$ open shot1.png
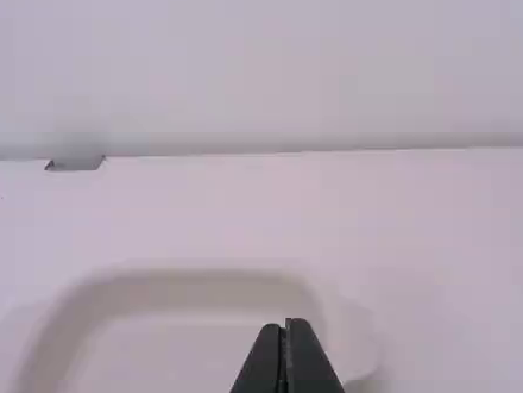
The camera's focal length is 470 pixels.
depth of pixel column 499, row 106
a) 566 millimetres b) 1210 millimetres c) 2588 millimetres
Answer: a)
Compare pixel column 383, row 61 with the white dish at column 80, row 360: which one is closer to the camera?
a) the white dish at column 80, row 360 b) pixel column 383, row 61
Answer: a)
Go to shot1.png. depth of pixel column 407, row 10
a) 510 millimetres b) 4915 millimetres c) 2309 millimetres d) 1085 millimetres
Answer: a)
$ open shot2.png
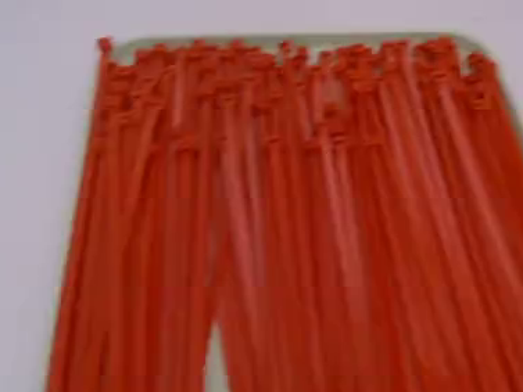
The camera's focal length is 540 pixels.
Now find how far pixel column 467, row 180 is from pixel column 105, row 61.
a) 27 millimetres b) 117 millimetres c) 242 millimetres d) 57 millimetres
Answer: c)
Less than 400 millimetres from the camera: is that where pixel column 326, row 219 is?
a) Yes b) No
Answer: a)
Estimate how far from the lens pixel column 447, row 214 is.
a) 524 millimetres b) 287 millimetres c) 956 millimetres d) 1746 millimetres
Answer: b)
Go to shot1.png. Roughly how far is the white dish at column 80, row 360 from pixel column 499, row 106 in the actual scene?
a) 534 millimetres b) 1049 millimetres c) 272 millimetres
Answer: a)
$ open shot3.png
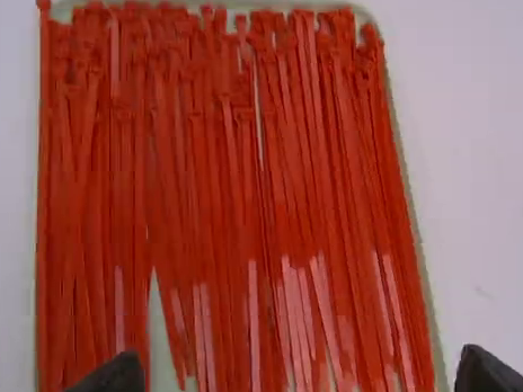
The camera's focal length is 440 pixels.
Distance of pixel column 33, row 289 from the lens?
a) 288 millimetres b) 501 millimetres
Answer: a)
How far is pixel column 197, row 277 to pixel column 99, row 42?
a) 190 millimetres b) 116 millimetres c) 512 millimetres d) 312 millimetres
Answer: a)
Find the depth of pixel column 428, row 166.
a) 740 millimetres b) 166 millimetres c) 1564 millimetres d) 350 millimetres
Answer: d)
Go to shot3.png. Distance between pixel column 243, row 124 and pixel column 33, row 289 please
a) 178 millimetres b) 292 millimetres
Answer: a)
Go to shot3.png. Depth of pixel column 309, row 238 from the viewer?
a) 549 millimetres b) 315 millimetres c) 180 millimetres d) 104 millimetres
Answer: b)
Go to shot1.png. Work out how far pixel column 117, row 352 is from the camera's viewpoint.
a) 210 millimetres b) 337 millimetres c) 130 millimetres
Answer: b)
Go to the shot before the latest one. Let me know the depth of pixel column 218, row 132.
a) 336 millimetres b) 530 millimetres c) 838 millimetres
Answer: a)
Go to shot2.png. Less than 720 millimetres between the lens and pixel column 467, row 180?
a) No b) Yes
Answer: b)
